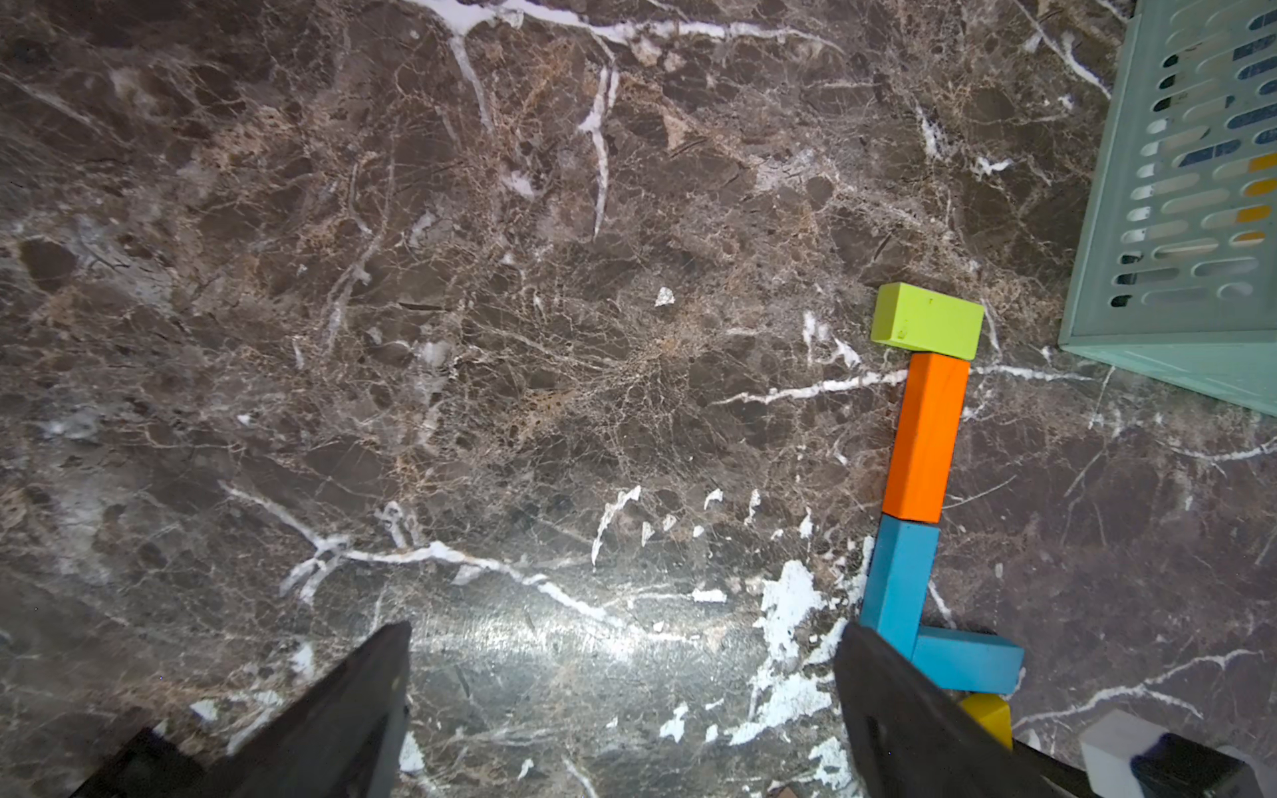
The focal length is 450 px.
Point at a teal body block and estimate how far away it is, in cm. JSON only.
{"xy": [902, 560], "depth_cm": 25.6}
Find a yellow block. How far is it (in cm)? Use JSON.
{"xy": [995, 710], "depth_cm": 28.5}
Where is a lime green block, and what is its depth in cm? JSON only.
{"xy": [924, 320], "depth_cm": 24.6}
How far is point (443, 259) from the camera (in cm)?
19.6
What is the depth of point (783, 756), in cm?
26.6
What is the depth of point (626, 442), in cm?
22.4
